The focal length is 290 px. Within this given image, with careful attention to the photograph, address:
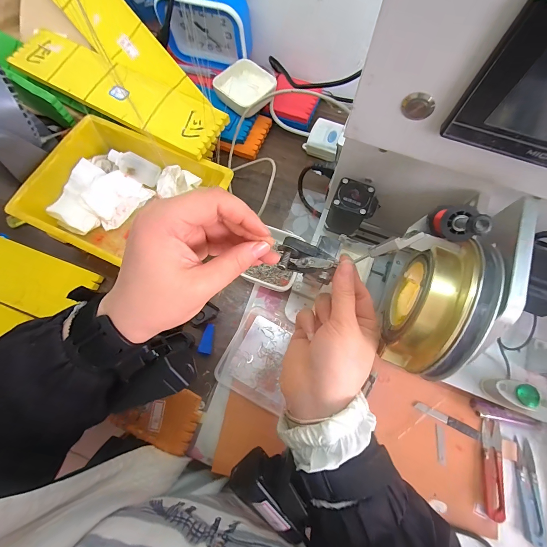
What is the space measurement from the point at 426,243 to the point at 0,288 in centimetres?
53.8

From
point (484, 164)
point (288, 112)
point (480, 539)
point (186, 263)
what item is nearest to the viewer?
point (186, 263)

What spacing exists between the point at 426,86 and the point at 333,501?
0.299 m

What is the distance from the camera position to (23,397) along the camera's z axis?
0.644 feet

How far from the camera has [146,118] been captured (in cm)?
40.5

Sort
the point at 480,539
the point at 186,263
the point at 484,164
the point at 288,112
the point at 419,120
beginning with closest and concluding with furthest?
the point at 186,263
the point at 419,120
the point at 484,164
the point at 480,539
the point at 288,112

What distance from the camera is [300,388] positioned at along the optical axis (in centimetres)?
23.6

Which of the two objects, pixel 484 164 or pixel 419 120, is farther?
pixel 484 164

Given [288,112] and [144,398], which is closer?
[144,398]

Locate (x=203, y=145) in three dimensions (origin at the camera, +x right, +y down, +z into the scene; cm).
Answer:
(-9.4, -17.3, 39.2)

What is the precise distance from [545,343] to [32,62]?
0.809 m

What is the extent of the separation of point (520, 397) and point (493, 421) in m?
0.058

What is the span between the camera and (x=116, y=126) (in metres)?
0.426

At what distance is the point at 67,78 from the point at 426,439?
69.7 cm

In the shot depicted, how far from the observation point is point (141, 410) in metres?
0.349

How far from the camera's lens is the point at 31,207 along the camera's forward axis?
391 mm

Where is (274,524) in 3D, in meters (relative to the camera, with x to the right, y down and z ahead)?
(0.001, 0.194, 0.223)

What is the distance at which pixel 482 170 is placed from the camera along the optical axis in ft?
0.793

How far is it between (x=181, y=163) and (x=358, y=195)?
24.9 cm

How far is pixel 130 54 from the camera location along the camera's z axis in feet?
1.459

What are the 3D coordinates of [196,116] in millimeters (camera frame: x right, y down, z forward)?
(-109, -221, 408)

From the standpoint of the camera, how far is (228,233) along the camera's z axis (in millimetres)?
222

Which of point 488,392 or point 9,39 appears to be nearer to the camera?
point 488,392
